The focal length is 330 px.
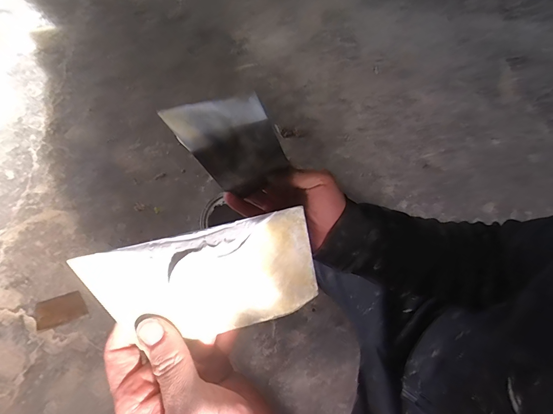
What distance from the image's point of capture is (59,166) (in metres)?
1.023

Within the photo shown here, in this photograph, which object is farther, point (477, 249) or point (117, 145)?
point (117, 145)

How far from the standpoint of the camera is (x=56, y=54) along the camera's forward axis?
3.814 feet

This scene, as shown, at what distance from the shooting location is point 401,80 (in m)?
1.158

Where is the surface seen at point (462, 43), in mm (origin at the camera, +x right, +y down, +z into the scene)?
(683, -601, 1217)

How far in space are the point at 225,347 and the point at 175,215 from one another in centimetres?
76.0

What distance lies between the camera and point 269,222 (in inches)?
8.42

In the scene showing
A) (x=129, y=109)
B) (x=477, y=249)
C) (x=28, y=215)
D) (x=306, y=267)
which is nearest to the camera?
(x=306, y=267)

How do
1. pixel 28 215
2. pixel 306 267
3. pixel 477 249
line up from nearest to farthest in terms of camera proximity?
pixel 306 267 < pixel 477 249 < pixel 28 215

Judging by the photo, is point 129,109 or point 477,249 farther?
point 129,109

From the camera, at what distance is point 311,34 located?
123.7cm

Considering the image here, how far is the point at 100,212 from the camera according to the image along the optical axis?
0.961 meters

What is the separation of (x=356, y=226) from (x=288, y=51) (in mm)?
1037

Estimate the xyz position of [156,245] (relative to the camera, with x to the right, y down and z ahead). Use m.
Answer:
(-0.073, 0.024, 0.201)

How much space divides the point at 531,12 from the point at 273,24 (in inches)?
39.02

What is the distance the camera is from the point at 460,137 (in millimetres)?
1058

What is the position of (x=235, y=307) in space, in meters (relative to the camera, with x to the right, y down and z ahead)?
(-0.028, 0.068, 0.223)

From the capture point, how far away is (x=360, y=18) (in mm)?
1234

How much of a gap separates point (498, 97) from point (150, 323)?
4.264 feet

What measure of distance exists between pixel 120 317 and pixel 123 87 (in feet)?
3.737

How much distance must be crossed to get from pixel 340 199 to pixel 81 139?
3.270 feet

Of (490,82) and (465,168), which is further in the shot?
(490,82)

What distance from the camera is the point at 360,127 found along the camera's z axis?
1043 mm
